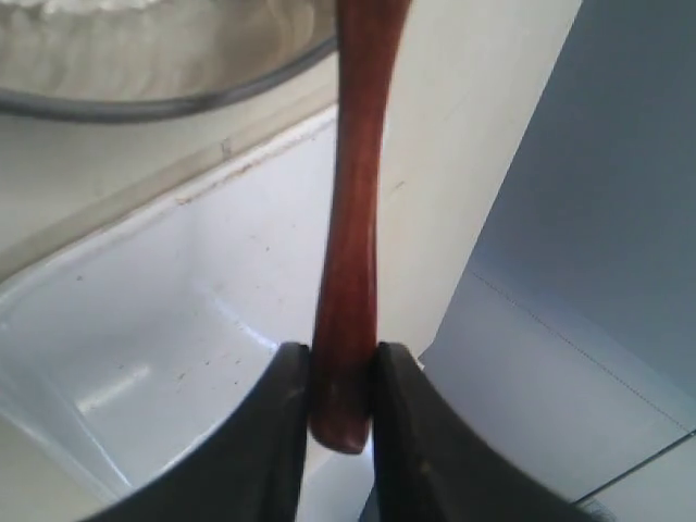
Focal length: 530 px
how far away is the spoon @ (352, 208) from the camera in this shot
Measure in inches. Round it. 4in
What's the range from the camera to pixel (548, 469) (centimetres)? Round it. 125cm
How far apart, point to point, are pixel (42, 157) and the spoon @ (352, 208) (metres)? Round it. 0.10m
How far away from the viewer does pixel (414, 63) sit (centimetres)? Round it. 26cm
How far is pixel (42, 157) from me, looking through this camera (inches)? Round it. 6in
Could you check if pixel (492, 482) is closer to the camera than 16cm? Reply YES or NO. YES
